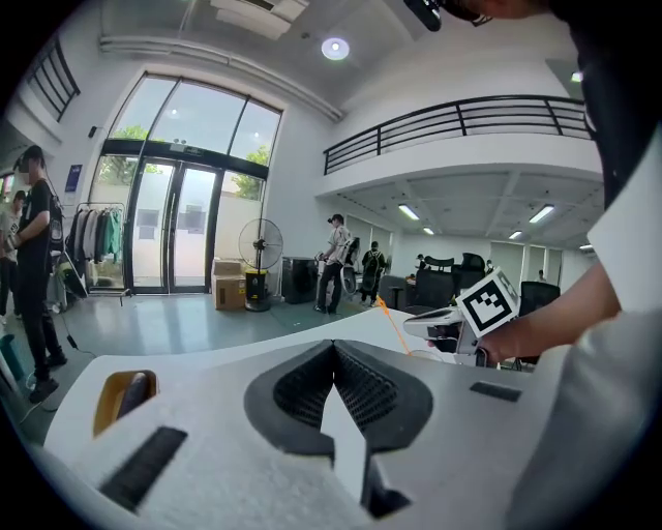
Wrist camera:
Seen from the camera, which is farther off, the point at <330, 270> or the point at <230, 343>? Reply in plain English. When the point at <330, 270> and the point at <230, 343> are compared by camera distance, the farther is the point at <330, 270>.
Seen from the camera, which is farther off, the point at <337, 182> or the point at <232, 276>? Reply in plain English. When the point at <337, 182> and the point at <232, 276> are compared by camera distance, the farther is the point at <337, 182>.
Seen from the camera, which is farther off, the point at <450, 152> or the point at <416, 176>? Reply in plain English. When the point at <450, 152> and the point at <416, 176> are compared by camera distance, the farther is the point at <416, 176>.
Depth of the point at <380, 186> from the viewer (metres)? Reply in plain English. Looking through the camera, the point at <380, 186> is about 3.41 meters away.
